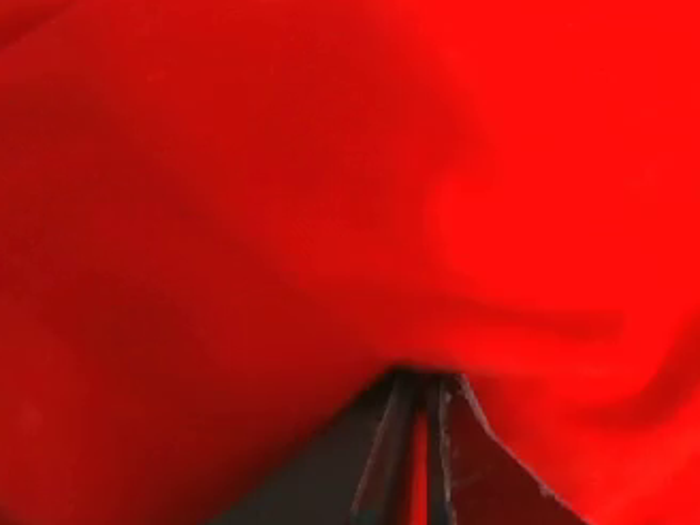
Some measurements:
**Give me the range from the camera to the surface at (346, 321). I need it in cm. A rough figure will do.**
13

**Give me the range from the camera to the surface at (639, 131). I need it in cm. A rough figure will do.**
14

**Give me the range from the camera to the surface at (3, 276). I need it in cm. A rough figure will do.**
12

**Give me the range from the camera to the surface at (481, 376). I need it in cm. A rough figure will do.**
14

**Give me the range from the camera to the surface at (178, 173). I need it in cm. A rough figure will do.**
12

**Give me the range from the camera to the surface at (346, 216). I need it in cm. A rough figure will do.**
13

